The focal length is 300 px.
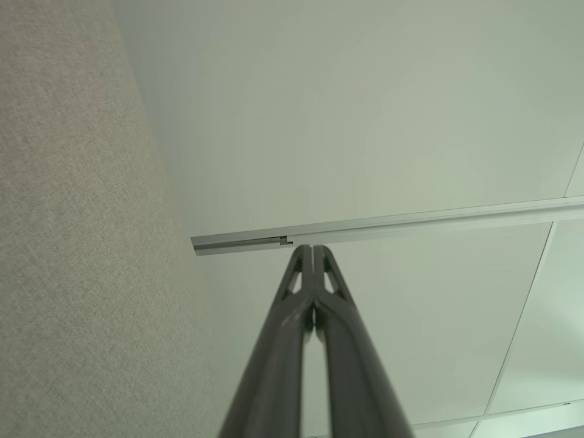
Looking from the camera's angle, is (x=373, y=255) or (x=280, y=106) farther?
(x=373, y=255)

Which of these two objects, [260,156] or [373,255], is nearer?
[260,156]

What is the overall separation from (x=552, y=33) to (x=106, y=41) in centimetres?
77.3

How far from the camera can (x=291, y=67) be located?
0.60 metres

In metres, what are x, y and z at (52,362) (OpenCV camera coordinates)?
(-0.145, 0.087, 0.183)

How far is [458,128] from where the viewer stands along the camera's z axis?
2.127 feet

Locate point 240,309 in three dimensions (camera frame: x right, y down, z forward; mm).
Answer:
(-154, 274, 898)

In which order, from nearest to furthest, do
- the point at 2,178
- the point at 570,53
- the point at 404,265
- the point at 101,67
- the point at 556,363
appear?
the point at 2,178, the point at 101,67, the point at 570,53, the point at 404,265, the point at 556,363

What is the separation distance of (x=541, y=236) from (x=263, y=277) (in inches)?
31.82

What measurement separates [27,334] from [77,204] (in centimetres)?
9.4

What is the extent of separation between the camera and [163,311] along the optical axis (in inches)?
12.92

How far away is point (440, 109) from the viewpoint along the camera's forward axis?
24.84 inches

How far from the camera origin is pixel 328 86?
61.7cm

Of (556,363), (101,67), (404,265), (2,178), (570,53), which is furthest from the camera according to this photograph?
(556,363)

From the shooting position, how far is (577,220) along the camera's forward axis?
0.75m

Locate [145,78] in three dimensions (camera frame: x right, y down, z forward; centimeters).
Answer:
(-28.2, -27.1, 60.5)

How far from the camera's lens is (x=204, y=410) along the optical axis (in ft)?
1.27

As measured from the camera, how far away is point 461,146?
669 mm

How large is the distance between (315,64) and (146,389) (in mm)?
593

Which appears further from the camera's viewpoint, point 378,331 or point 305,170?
point 378,331

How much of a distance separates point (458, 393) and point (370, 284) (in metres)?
0.76

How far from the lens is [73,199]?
224mm

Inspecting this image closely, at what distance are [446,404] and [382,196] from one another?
42.02 inches
